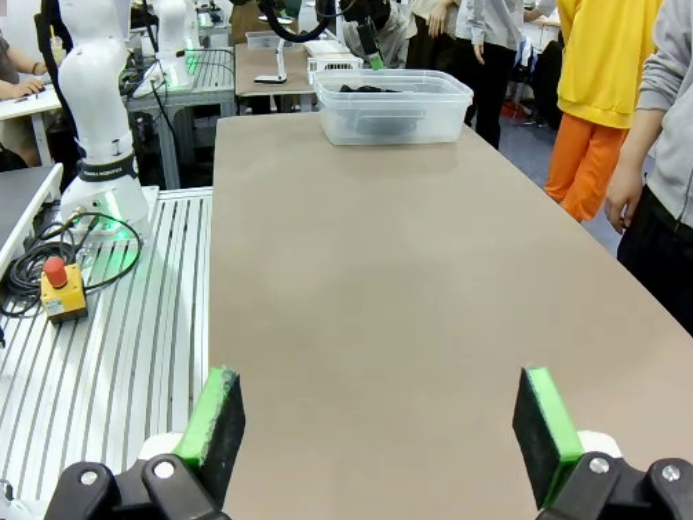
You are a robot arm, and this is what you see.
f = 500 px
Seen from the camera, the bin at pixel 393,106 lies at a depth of 967 mm.
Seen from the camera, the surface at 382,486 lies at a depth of 405 mm.
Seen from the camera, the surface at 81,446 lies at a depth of 568 mm.
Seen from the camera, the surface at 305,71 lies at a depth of 2124 mm.
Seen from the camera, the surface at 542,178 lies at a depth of 3033 mm.
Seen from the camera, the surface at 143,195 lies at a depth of 1040 mm.
